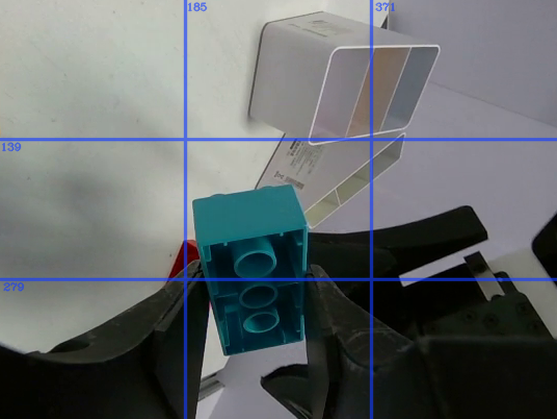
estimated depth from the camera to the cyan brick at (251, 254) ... 12 centimetres
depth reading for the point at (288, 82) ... 38 centimetres
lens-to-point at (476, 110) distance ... 82 centimetres
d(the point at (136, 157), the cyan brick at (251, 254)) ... 21 centimetres
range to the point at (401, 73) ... 43 centimetres
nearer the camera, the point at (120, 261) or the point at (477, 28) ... The point at (120, 261)
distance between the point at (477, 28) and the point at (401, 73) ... 32 centimetres
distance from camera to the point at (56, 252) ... 26 centimetres
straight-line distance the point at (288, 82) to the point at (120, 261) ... 21 centimetres
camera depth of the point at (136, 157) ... 29 centimetres
